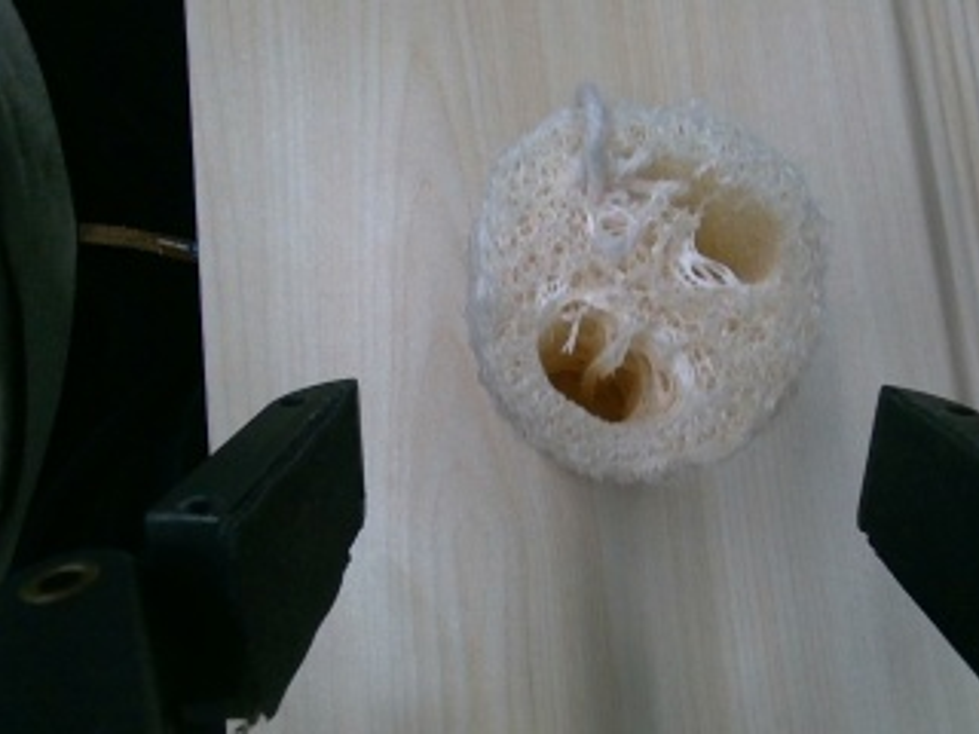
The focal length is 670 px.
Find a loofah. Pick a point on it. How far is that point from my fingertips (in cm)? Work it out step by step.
Where the fingertips would meet: pixel (599, 405), depth ≈ 11.2 cm
Loofah: pixel (650, 237), depth ≈ 10.5 cm
Forward = object depth − fingertip depth = 10.5 − 11.2 = -0.7 cm
Right of the fingertips ≈ 0.8 cm
Down from the fingertips ≈ -2.7 cm
Total distance = √(forward² + right² + down²) = √((-0.7)² + 0.8² + (-2.7)²) = 2.9 cm
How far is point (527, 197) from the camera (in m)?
0.105
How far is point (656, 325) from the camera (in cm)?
10.6
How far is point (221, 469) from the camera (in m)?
0.071
